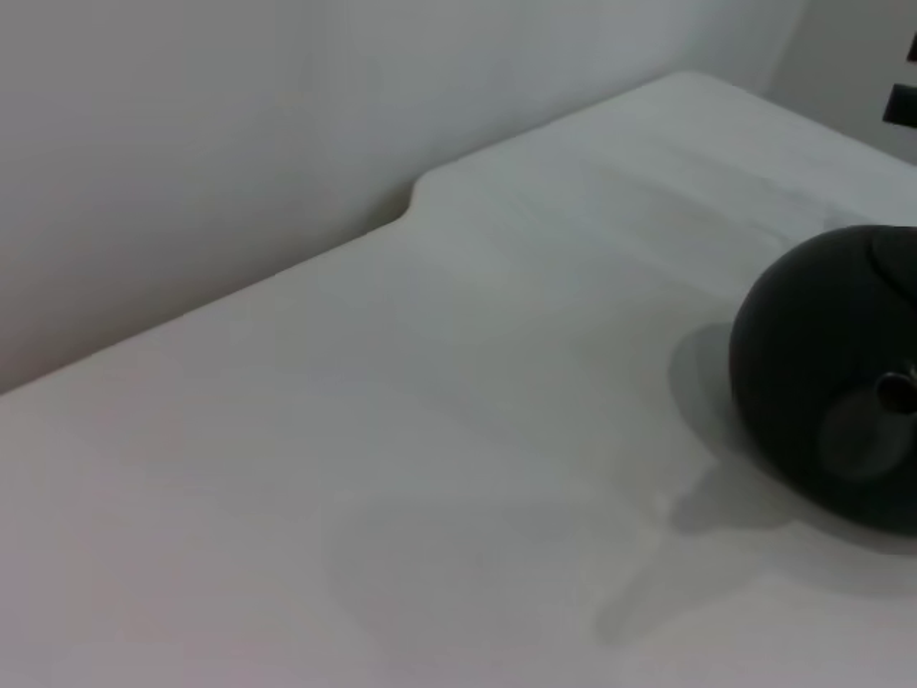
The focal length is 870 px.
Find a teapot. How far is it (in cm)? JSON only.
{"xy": [831, 373], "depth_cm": 30.7}
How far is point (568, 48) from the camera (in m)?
0.524
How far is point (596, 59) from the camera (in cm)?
56.8
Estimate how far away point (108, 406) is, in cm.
31.7
